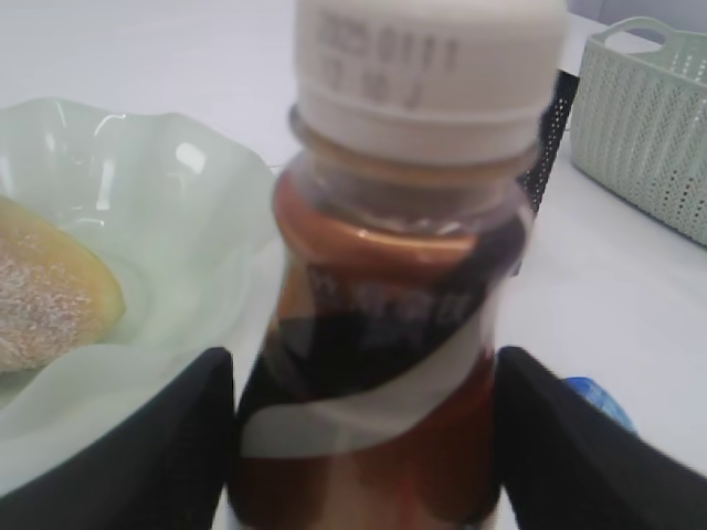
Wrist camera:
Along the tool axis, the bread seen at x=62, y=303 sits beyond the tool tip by 2.6 inches.
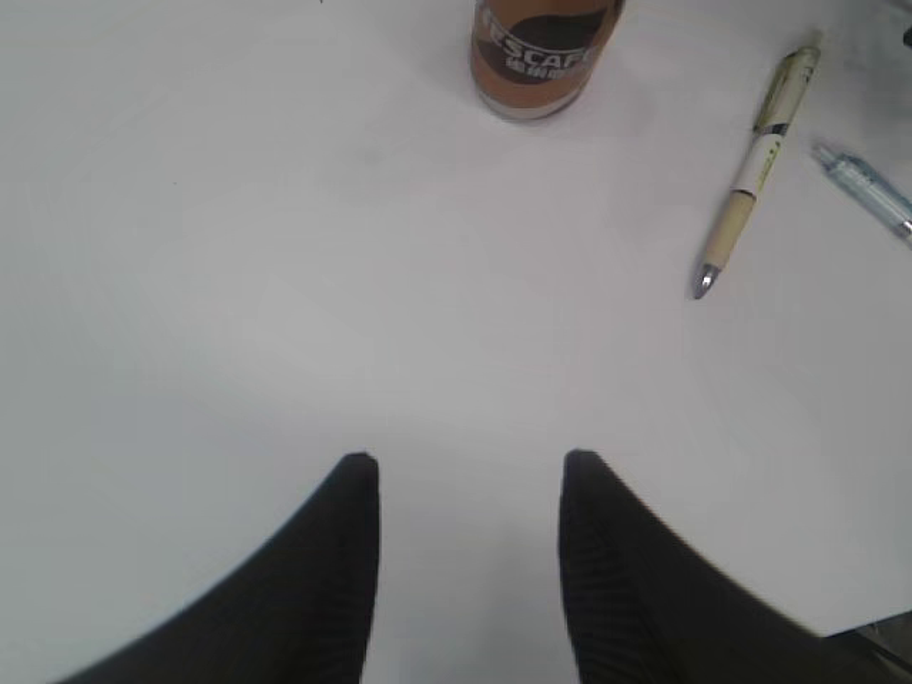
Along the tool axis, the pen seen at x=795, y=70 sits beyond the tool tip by 10.3 inches.
